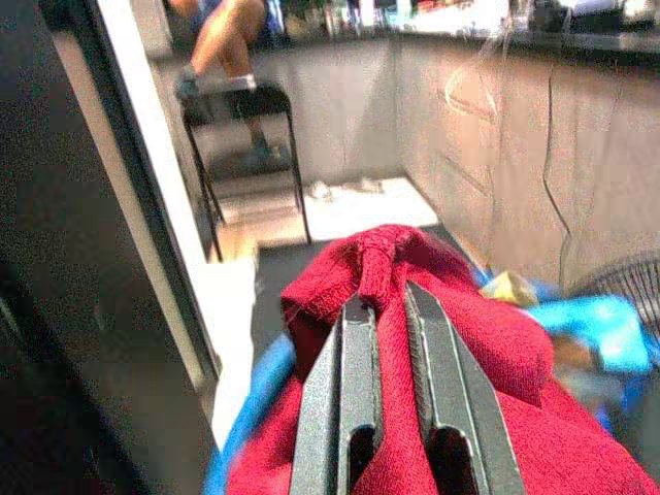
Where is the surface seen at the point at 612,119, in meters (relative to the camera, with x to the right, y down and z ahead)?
(0.544, -0.250, 0.826)

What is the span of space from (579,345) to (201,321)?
0.98 m

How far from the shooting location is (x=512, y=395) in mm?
94

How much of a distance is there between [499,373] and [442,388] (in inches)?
1.17

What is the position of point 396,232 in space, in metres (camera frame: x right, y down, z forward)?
(0.018, -0.004, 0.126)

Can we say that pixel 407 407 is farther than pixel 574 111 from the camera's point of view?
No

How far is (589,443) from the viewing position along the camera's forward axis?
0.08 meters

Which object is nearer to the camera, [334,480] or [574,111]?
[334,480]

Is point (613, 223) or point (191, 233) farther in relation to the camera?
point (191, 233)

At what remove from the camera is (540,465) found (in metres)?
0.08

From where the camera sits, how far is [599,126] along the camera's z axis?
2.815 ft

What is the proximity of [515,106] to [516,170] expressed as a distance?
0.557 ft

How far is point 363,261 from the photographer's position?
0.362 feet

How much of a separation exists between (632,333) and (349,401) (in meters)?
0.27

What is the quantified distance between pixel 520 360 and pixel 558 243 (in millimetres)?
1069

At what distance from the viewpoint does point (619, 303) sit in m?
0.29

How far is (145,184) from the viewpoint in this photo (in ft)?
2.93

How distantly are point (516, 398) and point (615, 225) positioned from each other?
929 millimetres

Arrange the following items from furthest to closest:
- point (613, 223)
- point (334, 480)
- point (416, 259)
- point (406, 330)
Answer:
point (613, 223), point (416, 259), point (406, 330), point (334, 480)

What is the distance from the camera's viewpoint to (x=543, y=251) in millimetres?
1098

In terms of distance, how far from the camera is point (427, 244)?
0.430 feet

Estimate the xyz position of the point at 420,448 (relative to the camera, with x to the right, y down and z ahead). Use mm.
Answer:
(14, 33, 70)

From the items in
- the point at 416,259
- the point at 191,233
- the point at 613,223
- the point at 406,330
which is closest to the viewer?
the point at 406,330
